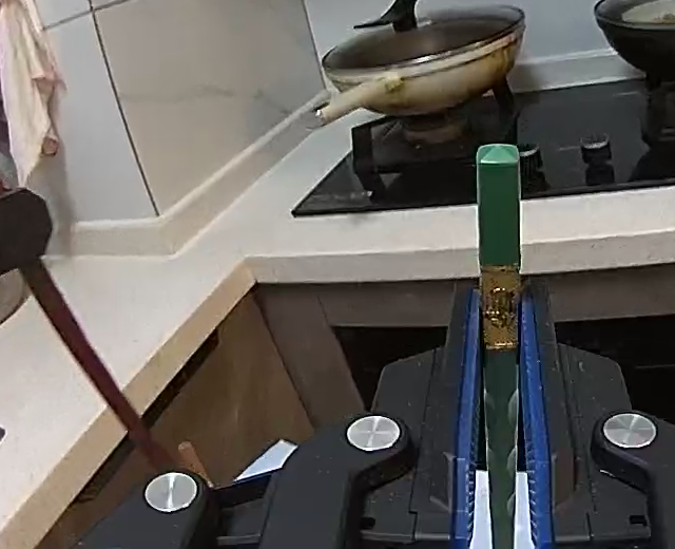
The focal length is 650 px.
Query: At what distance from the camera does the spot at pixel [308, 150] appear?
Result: Roughly 1175 millimeters
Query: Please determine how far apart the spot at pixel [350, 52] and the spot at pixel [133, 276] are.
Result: Roughly 459 millimeters
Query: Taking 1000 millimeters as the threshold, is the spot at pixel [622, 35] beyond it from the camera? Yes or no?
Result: No
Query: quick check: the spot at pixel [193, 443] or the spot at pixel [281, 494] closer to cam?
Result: The spot at pixel [281, 494]
